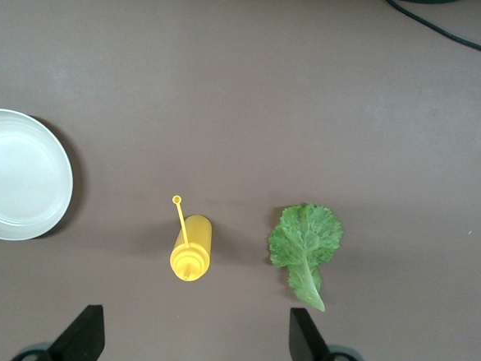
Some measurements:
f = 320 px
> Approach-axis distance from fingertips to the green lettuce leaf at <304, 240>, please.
335 millimeters
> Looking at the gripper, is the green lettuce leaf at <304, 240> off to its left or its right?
right
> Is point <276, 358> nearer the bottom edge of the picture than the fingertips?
yes
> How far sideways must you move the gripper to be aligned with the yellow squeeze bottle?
left 21 millimeters
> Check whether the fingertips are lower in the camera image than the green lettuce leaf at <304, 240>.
yes
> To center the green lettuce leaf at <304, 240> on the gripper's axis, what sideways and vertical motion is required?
right 148 millimeters; down 45 millimeters
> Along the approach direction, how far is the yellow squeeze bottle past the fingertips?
209 millimeters
